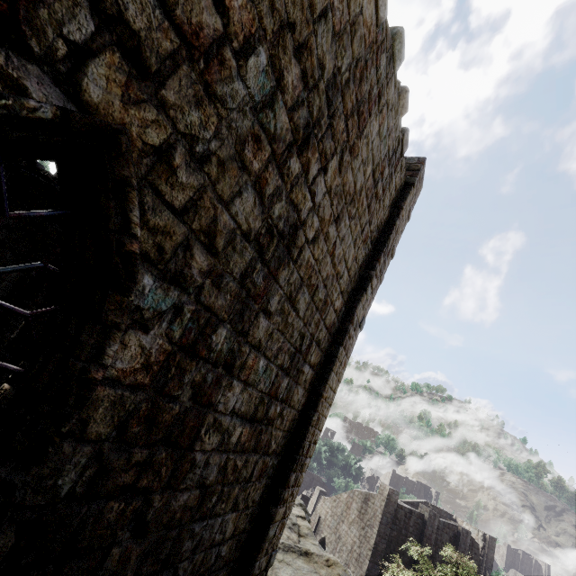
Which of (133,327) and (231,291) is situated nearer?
(133,327)

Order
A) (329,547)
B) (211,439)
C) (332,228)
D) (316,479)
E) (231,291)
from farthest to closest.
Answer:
(316,479) > (329,547) > (332,228) > (211,439) > (231,291)

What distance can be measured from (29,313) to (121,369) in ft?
2.50

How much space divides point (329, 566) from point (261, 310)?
959 centimetres

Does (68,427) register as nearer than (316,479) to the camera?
Yes

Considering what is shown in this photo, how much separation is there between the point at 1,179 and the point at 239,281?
215 centimetres

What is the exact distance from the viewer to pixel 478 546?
1148 inches

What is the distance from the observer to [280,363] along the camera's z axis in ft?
16.5

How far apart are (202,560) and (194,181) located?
5.39 meters

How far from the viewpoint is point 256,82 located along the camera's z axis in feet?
9.30

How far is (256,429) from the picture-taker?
4887 mm

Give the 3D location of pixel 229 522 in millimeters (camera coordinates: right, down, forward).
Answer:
(-977, 3946, 4848)

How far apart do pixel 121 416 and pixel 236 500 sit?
3442 millimetres

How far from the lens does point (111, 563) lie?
284 cm

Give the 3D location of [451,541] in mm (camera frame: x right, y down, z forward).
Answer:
(16067, 24920, 28328)

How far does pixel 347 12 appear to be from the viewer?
3.85 m

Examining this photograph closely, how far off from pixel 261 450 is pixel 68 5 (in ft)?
19.2

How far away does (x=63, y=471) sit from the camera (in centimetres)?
221

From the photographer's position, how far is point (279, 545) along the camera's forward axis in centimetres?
865

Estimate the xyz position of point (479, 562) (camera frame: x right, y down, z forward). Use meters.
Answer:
(19.14, 27.43, 28.83)

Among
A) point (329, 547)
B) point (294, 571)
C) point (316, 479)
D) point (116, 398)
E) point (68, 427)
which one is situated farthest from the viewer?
point (316, 479)

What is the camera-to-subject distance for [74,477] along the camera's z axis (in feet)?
7.52

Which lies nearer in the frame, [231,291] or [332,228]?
[231,291]
